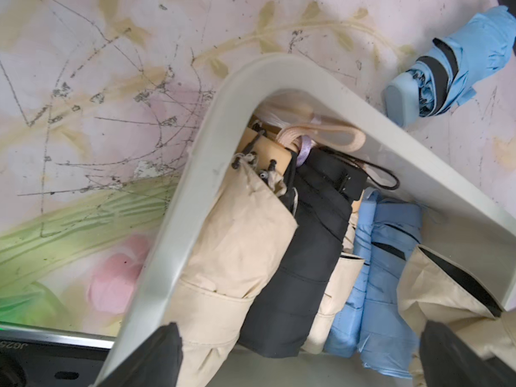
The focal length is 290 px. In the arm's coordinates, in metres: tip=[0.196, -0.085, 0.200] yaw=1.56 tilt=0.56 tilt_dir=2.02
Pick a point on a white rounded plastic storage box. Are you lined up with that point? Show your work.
White rounded plastic storage box: at (294, 82)
Where the gripper would land: (241, 256)
Offset right in the image ≈ 0.018 m
Offset up in the image ≈ 0.080 m
Image right, in the arm's axes = (cos(yaw), sin(yaw)) = (cos(1.56), sin(1.56)) = (0.011, 1.000)
Image up, in the arm's axes = (-sin(yaw), cos(yaw)) = (-1.000, 0.011)
Move = offset right · image right + offset up · image up = 0.018 · (0.011, 1.000) + 0.080 · (-1.000, 0.011) = (-0.080, 0.019) m
New position = tip + move = (0.196, -0.085) + (-0.080, 0.019) = (0.116, -0.066) m
Distance to move = √((-0.080)² + 0.019²) = 0.082 m
Lined up (within 0.02 m)? 0.082 ≥ 0.02, so no
